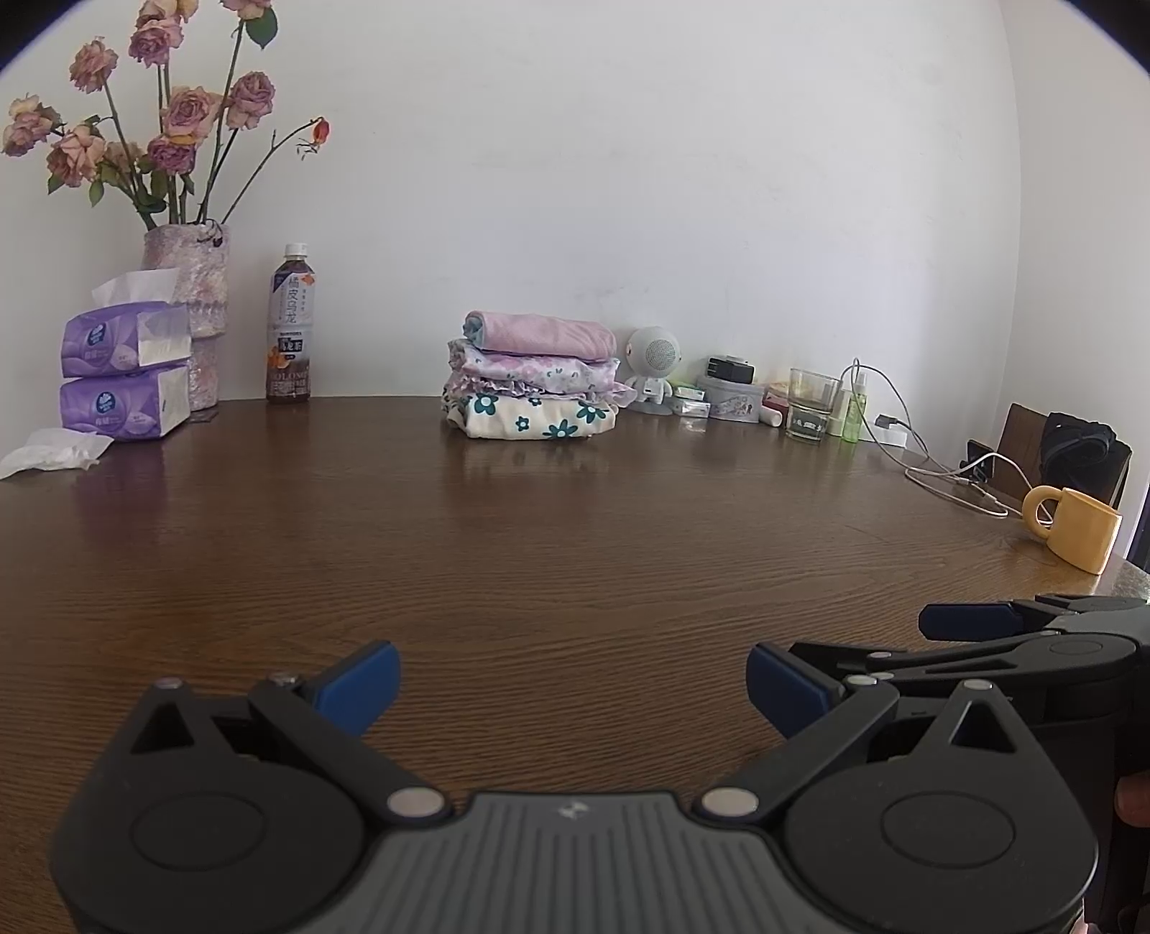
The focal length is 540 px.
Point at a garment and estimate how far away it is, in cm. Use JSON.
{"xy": [489, 329], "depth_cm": 49.4}
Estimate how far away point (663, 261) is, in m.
0.785
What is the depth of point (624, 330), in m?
0.809
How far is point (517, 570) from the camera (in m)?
0.285
